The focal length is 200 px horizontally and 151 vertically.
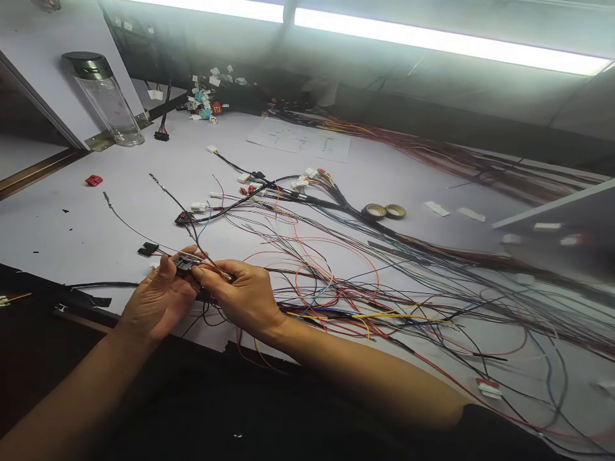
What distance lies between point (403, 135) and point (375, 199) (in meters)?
0.446

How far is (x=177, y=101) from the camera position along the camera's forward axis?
0.569 meters

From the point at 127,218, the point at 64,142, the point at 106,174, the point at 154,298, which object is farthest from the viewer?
the point at 64,142

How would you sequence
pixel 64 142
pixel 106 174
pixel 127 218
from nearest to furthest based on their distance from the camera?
pixel 127 218
pixel 106 174
pixel 64 142

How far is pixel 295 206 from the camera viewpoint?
0.438m

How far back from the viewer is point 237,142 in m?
0.543

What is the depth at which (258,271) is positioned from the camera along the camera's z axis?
0.217m

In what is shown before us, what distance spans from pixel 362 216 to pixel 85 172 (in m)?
0.619

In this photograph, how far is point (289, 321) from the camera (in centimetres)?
21.5

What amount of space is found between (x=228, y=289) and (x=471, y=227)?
1.847ft

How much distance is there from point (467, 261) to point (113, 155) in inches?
32.47

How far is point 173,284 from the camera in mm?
235

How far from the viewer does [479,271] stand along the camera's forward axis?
477mm

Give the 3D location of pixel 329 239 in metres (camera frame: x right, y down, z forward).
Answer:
(0.036, 0.022, 0.407)

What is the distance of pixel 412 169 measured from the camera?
63.9 centimetres

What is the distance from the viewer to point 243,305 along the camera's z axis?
0.194 m

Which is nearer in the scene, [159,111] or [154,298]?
[154,298]

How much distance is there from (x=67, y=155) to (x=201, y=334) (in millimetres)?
611

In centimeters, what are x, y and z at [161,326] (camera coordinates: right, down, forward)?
(-16.0, 14.2, 19.3)

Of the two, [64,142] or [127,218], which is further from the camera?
[64,142]

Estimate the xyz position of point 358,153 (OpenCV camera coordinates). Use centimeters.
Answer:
(13.8, -29.9, 64.0)

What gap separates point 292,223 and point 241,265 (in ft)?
0.683
